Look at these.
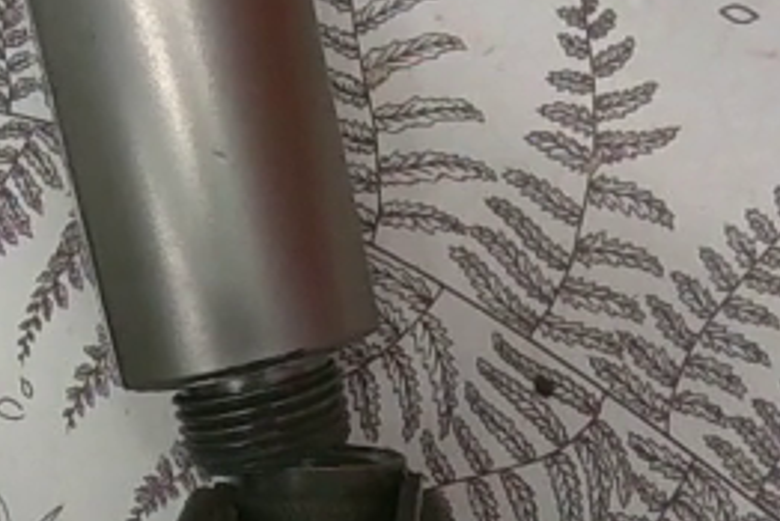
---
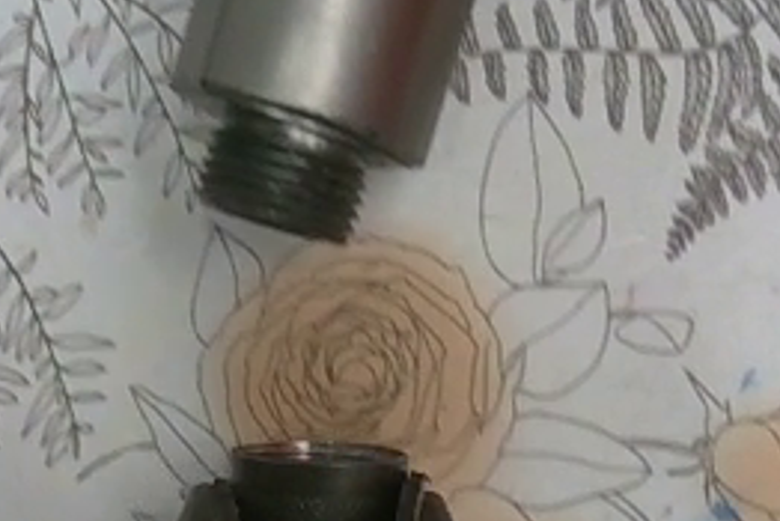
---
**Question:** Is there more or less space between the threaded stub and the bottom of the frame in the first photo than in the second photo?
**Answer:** less

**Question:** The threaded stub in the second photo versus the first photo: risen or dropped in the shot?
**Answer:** risen

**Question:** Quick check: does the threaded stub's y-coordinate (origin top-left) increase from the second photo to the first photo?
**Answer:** yes

